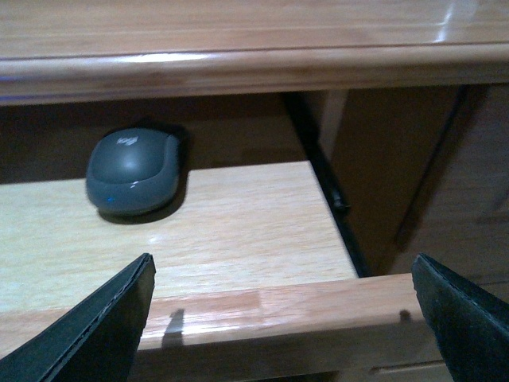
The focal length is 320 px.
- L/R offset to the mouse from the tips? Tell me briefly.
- Just about 75 mm left.
